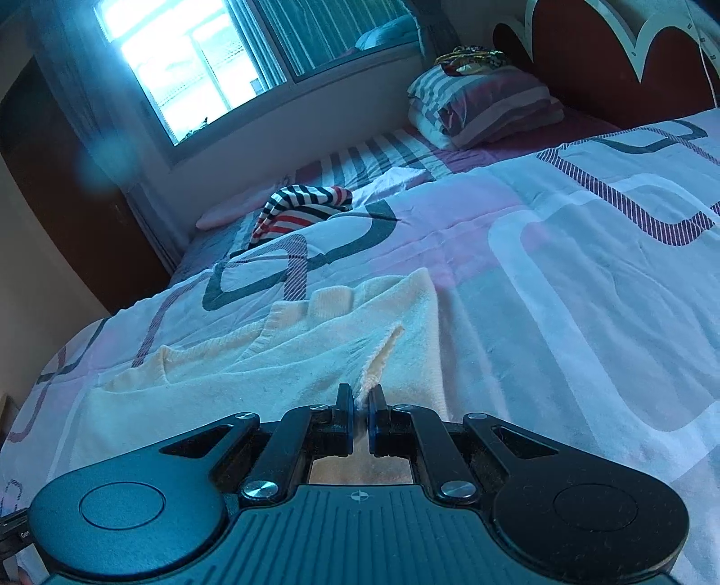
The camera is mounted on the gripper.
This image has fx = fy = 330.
Compare the spot at pixel (444, 222) with the spot at pixel (344, 149): which one is closer to the camera? the spot at pixel (444, 222)
Say whether the spot at pixel (377, 188) is located less than 1700 mm from the camera that shot this. Reply YES or NO. YES
camera to the spot at pixel (469, 96) distance pls
A rough figure will do. 995 mm
